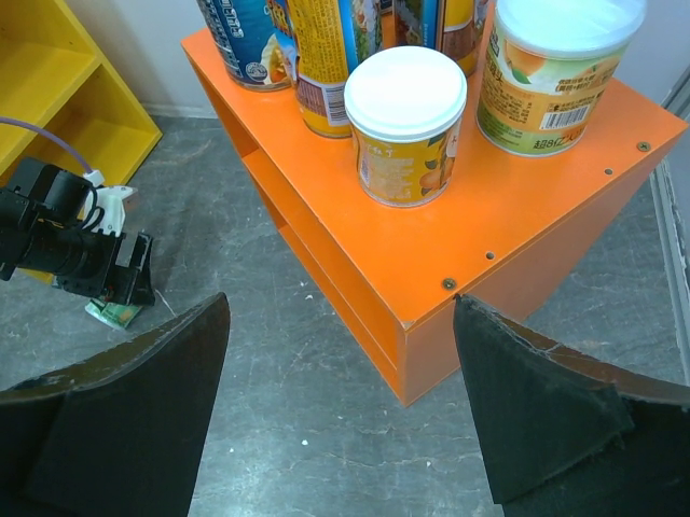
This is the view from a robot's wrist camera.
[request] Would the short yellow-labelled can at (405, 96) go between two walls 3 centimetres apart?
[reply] No.
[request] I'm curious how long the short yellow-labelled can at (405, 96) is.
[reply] About 9.3 centimetres.
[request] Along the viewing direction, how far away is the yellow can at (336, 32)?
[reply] Roughly 23.5 centimetres.
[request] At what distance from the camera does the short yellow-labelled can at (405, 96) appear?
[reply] The short yellow-labelled can at (405, 96) sits about 22.2 centimetres away.
